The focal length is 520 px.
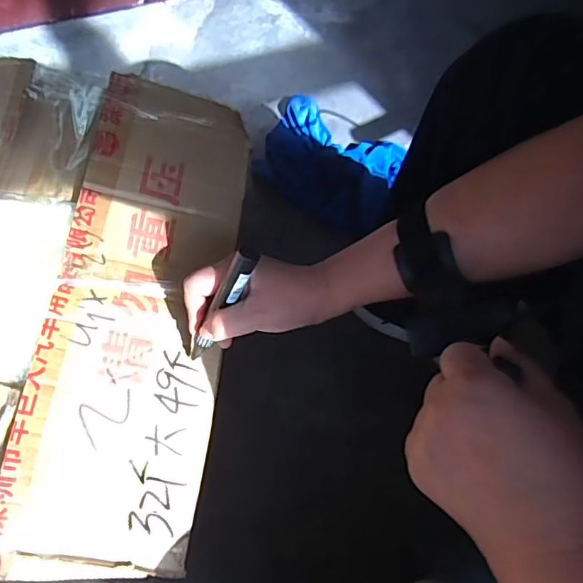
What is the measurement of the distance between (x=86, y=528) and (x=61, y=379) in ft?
0.369

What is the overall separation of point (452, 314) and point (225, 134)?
0.279m

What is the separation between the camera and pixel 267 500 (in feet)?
2.104

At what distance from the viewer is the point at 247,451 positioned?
66.0 cm

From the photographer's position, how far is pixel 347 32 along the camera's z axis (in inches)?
37.54

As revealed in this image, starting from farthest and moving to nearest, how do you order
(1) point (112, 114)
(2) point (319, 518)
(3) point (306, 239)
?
1. (3) point (306, 239)
2. (2) point (319, 518)
3. (1) point (112, 114)

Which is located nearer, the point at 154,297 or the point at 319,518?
the point at 154,297

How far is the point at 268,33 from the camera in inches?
36.18

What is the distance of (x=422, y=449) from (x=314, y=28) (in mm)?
855

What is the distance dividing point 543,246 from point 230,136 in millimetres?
300

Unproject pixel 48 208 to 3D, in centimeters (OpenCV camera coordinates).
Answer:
(-22.3, -7.5, 45.1)

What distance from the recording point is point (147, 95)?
496 millimetres

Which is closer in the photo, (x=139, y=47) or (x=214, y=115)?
(x=214, y=115)

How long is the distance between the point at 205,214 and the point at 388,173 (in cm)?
42.2

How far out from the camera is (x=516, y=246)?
0.358 metres

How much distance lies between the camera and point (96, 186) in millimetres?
454

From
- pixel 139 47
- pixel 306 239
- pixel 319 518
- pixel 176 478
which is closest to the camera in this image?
pixel 176 478

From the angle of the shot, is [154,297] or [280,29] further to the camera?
[280,29]

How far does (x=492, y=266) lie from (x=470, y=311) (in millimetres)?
36

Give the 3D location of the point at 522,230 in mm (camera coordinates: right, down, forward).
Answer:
(141, -38, 353)

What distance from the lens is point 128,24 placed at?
87.8 cm

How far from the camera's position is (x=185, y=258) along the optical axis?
466mm

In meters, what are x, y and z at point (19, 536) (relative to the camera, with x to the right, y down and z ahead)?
(-0.194, 0.175, 0.346)
